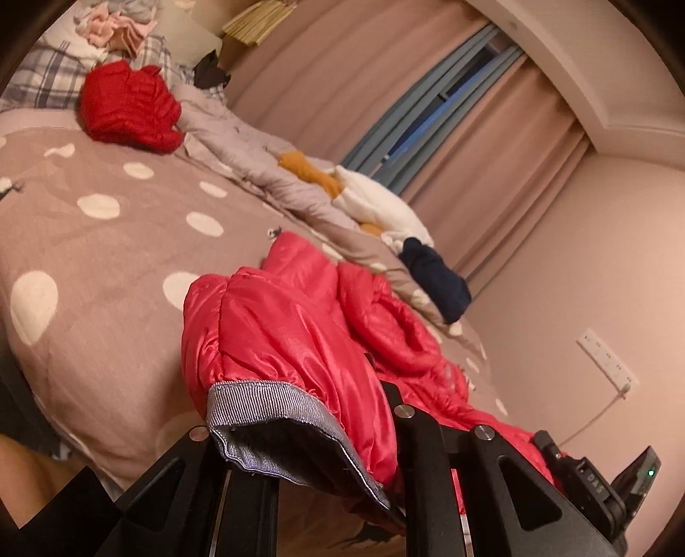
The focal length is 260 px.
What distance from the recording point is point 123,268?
19.3cm

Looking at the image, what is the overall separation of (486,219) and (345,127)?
1010 mm

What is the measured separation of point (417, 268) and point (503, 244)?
1.095m

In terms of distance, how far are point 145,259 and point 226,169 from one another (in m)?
0.535

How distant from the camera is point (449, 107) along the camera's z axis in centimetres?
116.5

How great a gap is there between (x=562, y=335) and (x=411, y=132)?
4.428 feet

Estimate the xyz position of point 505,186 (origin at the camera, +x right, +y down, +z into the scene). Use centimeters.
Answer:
(102.9, -67.5, 132.7)

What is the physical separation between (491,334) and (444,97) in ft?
4.843

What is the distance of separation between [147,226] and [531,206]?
192.4 cm

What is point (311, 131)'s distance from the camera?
1.304 meters

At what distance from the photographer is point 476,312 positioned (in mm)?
1566

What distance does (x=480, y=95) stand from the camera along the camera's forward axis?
1.092 meters

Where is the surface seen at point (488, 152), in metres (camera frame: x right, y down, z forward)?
(0.886, -0.856, 1.248)

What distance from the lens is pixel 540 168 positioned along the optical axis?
4.067ft

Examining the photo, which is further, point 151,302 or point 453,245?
point 453,245

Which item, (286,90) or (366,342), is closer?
(366,342)

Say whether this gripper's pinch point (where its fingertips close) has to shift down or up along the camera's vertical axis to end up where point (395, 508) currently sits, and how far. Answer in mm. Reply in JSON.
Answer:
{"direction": "down", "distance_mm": 25}

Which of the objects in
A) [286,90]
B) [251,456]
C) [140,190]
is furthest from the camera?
[286,90]

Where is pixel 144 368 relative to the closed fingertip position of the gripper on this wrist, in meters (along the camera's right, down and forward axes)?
(-0.147, 0.021, 0.021)

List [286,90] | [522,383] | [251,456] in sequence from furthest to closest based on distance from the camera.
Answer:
[286,90] > [522,383] > [251,456]

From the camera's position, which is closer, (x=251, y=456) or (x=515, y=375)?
(x=251, y=456)

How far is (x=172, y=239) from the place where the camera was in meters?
0.280

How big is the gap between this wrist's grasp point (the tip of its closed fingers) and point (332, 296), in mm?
234

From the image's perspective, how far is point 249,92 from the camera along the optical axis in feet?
3.854

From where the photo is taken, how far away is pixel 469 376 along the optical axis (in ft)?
2.128

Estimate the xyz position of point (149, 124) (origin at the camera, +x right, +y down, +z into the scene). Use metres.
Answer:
(-0.418, -0.369, 0.368)

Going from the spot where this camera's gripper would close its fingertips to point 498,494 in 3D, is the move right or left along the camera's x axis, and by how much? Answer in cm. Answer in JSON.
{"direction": "right", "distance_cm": 3.9}
